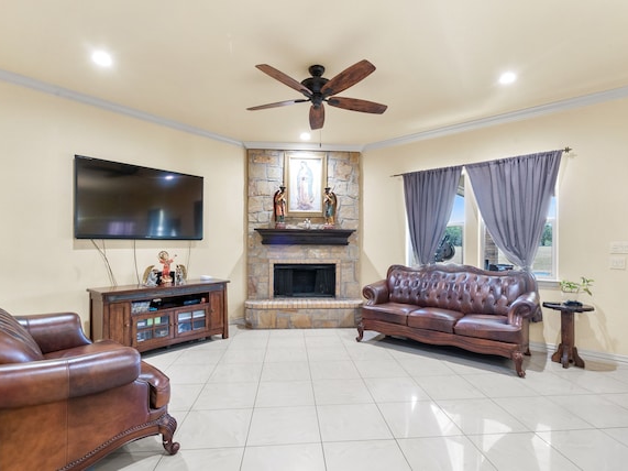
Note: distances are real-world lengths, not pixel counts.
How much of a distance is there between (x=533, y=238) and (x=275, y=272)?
12.3 ft

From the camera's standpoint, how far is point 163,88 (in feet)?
11.9

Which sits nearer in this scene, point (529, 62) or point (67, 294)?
point (529, 62)

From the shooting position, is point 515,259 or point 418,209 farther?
point 418,209

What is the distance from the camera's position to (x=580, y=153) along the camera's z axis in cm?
376

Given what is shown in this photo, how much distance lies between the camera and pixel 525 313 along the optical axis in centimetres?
343

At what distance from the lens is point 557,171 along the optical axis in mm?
3819

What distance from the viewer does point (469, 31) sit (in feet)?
8.38

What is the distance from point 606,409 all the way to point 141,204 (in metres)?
5.16

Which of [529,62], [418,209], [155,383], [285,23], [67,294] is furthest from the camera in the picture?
[418,209]

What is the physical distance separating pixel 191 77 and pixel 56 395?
9.60 ft

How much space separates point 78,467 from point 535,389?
3.48m

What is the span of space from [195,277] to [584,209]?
5101mm

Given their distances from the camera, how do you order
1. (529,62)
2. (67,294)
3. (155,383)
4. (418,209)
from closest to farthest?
(155,383), (529,62), (67,294), (418,209)

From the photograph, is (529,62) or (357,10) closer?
(357,10)

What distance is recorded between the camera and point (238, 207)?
550 centimetres

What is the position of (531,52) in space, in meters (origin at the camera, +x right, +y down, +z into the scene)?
(1.89, -1.59, 2.82)

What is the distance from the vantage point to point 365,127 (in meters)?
4.76

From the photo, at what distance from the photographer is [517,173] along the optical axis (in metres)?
4.10

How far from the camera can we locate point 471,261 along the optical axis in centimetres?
462

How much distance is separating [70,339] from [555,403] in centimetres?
403

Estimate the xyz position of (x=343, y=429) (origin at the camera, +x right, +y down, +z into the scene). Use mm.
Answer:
(215, 1380, 2354)

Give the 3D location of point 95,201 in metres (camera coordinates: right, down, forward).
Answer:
(-2.51, -0.38, 3.89)
